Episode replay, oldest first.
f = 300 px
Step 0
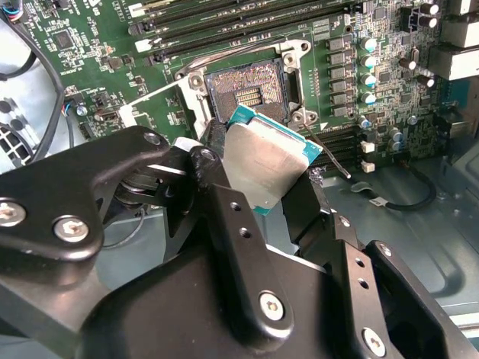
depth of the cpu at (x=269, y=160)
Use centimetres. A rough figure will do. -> 14 cm
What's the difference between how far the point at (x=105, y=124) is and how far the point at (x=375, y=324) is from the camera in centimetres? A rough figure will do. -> 18 cm
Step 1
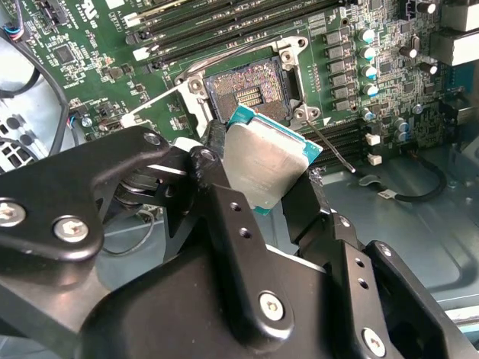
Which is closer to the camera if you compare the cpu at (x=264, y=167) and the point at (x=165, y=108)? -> the cpu at (x=264, y=167)
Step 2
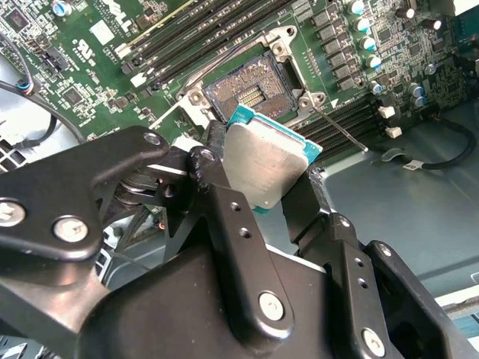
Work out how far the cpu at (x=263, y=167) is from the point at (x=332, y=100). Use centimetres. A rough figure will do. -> 13 cm
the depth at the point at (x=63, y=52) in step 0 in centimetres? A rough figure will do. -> 22 cm
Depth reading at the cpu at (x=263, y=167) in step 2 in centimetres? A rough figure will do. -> 14 cm
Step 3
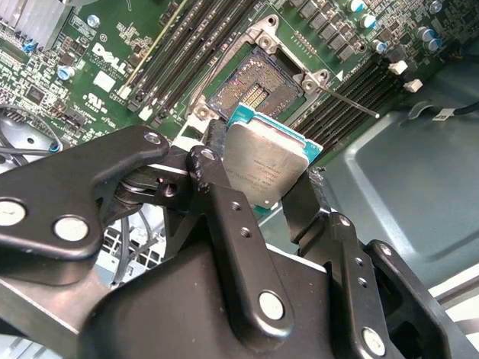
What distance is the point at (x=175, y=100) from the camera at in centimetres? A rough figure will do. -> 24 cm
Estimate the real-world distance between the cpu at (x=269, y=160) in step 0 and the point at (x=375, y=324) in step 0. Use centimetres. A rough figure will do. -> 8 cm
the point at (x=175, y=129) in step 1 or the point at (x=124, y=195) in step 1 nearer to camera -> the point at (x=124, y=195) in step 1
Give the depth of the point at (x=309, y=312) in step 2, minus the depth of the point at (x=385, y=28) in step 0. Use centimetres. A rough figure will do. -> -14 cm
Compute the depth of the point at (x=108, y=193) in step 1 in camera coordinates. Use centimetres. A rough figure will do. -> 9 cm
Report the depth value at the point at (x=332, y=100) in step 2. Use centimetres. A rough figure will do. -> 24 cm
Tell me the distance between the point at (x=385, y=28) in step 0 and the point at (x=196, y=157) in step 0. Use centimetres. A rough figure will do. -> 18 cm
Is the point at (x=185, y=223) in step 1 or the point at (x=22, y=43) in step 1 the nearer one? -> the point at (x=185, y=223) in step 1
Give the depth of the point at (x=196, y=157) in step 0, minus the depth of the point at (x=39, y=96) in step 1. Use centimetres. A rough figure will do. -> -13 cm
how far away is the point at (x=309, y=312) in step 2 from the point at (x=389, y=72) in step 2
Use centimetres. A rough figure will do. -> 21 cm
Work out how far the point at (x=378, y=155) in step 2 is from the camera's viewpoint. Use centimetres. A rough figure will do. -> 26 cm
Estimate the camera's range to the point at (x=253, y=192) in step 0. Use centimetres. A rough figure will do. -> 15 cm
